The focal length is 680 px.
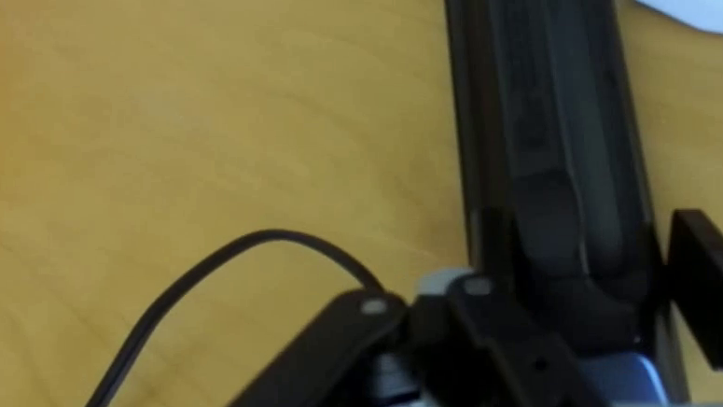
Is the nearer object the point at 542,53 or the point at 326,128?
the point at 542,53

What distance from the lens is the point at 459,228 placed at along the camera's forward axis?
193 millimetres

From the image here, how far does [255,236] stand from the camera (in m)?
0.212

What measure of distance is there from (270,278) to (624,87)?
0.372 feet

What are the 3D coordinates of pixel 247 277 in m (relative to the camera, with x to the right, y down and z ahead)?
(-0.033, 0.022, 0.209)

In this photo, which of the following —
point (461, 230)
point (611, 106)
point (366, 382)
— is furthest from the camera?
point (461, 230)

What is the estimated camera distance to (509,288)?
12.6 cm

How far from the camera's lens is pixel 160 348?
211mm

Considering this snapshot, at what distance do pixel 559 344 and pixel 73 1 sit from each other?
23.0 centimetres

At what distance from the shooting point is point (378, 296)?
0.398 ft

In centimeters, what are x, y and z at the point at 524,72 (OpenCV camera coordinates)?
(4.0, -3.2, 16.2)

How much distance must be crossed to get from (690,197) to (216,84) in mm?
152

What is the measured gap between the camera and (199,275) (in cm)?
21.4

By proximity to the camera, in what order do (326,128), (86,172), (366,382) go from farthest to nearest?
1. (86,172)
2. (326,128)
3. (366,382)

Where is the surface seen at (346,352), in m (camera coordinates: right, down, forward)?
(-0.002, 0.023, 0.108)

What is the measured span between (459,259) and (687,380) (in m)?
0.067

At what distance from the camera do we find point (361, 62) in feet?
0.718

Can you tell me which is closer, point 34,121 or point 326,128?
point 326,128

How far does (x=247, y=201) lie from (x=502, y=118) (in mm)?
90

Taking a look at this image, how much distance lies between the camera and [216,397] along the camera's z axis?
0.201 meters

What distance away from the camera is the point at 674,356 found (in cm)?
14.9

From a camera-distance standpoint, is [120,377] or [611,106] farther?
[120,377]

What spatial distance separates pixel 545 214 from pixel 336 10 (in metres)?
0.114
